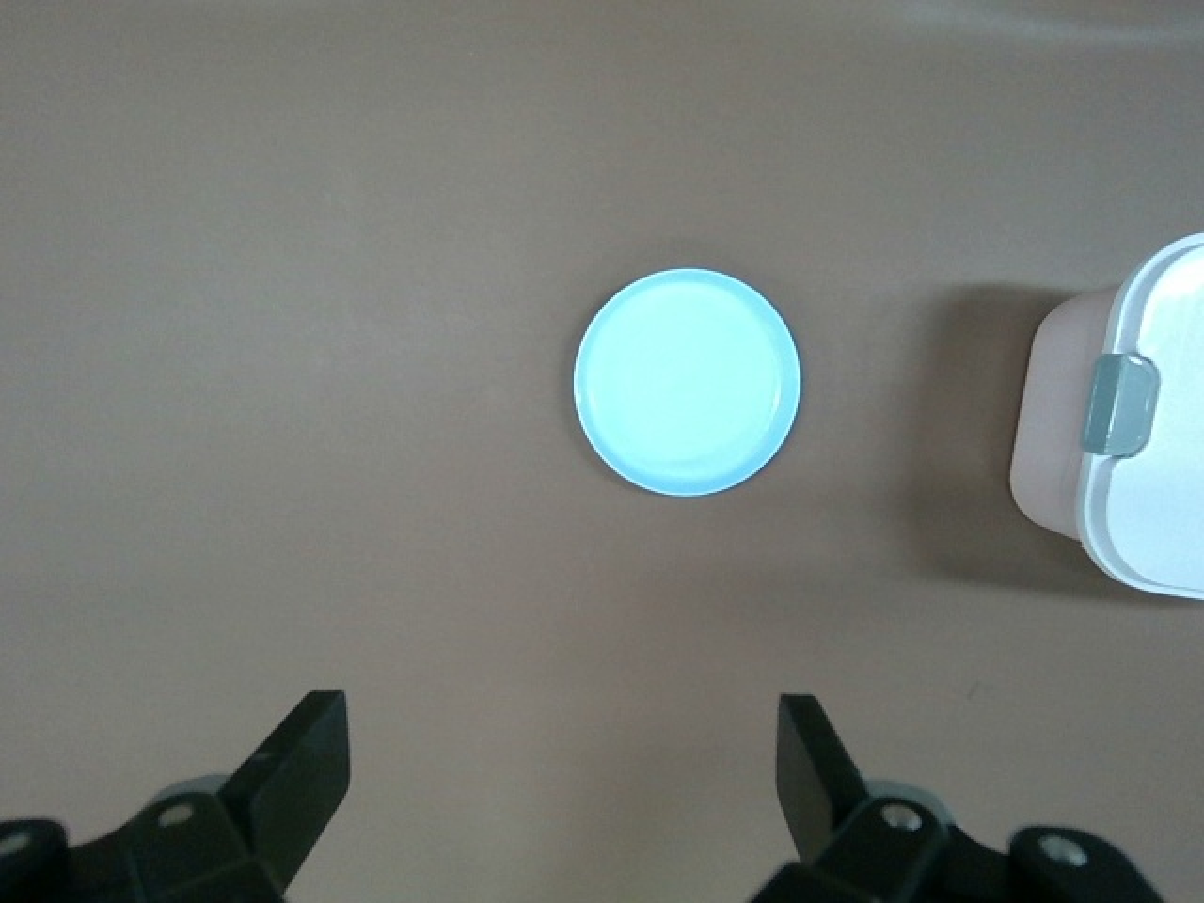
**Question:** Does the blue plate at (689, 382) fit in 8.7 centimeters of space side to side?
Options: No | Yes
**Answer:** No

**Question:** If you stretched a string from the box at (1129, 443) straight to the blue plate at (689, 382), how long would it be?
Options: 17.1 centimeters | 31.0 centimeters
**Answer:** 31.0 centimeters

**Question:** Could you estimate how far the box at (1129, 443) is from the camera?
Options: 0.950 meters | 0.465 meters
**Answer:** 0.465 meters

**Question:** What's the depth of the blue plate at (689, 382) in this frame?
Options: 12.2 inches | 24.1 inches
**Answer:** 24.1 inches

